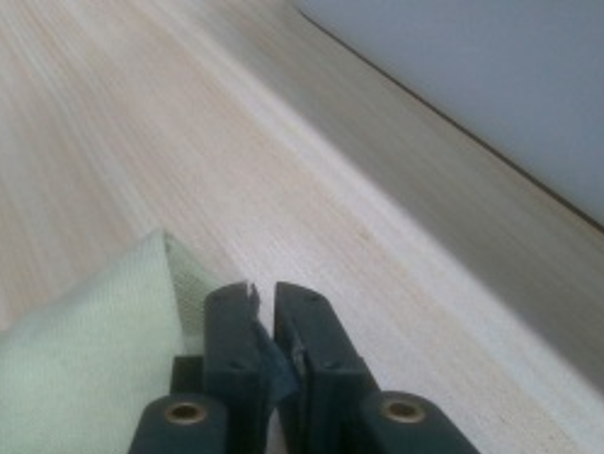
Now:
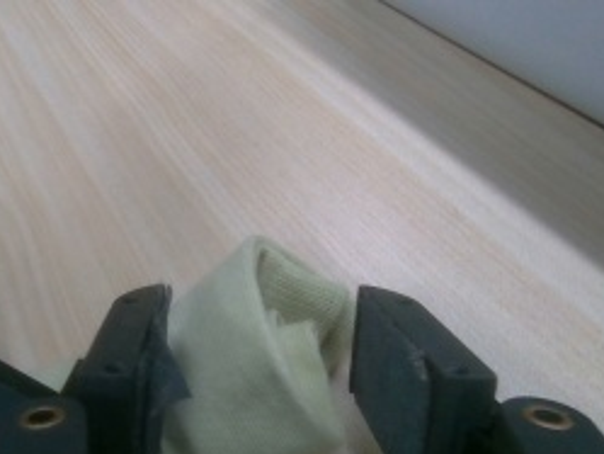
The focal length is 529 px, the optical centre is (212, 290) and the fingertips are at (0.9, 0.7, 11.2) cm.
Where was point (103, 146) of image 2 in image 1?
[15, 135]
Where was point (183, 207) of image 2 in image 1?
[90, 204]
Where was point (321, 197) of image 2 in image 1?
[233, 206]
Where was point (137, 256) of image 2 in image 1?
[34, 251]
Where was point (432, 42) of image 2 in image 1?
[359, 67]
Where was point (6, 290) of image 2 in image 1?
out of view
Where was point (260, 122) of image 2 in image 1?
[181, 126]
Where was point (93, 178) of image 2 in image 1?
out of view
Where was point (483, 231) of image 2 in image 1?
[390, 254]
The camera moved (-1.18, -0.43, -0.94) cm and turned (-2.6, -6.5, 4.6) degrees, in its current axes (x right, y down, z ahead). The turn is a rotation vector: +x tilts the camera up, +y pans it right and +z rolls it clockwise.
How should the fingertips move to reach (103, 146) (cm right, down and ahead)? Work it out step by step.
In image 1: (15, 135)
Lens distortion: small
With the camera's turn undone = (15, 135) rotated by (2.6, 6.5, -4.6) degrees = (66, 128)
Parallax in x = 66 - 103 = -37 px
Pixels from centre = 66 - 212 = -146 px
Depth = (focal length · move right - pixels from centre · move ahead) / parallax = (529 · (-1.18) - (-146) · (-0.94)) / (-37) = (-624.22 - 137.24) / (-37) = -761.46 / (-37) = 20.6 cm
Right of the camera = (x - centre x) · depth / focal length = (103 - 212) · 20.6 / 529 = -4.2 cm
Down from the camera = (y - centre y) · depth / focal length = (146 - 290) · 20.6 / 529 = -5.6 cm
Offset = (right, down, depth) - fingertips = (-4.2, -5.6, 20.6) - (0.9, 0.7, 11.2) = (-5.1, -6.3, 9.4) cm
Between the fingers? no
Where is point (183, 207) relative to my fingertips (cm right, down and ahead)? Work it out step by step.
In image 1: (90, 204)
Lens distortion: small
With the camera's turn undone = (90, 204) rotated by (2.6, 6.5, -4.6) degrees = (144, 189)
Parallax in x = 144 - 183 = -39 px
Pixels from centre = 144 - 212 = -68 px
Depth = (focal length · move right - pixels from centre · move ahead) / parallax = (529 · (-1.18) - (-68) · (-0.94)) / (-39) = (-624.22 - 63.92) / (-39) = -688.14 / (-39) = 17.6 cm
Right of the camera = (x - centre x) · depth / focal length = (183 - 212) · 17.6 / 529 = -1.0 cm
Down from the camera = (y - centre y) · depth / focal length = (207 - 290) · 17.6 / 529 = -2.8 cm
Offset = (right, down, depth) - fingertips = (-1.0, -2.8, 17.6) - (0.9, 0.7, 11.2) = (-1.9, -3.5, 6.4) cm
Between the fingers? no
